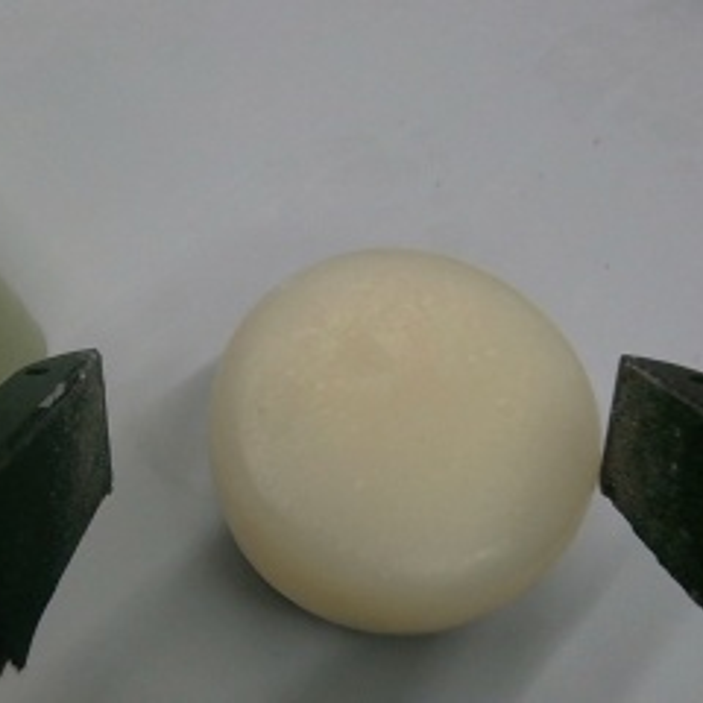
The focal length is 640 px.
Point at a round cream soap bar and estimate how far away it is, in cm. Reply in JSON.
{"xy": [408, 417], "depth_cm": 10.0}
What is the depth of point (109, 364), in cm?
14.4
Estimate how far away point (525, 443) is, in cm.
9.9
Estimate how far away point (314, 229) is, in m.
0.167
